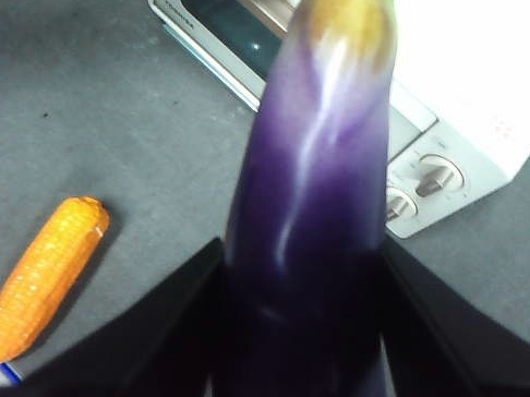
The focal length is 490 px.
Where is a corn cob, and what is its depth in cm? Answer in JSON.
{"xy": [48, 277], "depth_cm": 38.6}
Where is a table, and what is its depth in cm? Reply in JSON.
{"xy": [48, 69], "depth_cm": 49.9}
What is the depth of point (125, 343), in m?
0.076
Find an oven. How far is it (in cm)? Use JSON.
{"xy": [506, 49], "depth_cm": 38.7}
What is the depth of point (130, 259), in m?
0.440
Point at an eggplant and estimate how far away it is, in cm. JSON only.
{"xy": [315, 157], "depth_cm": 8.8}
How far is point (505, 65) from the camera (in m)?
0.379
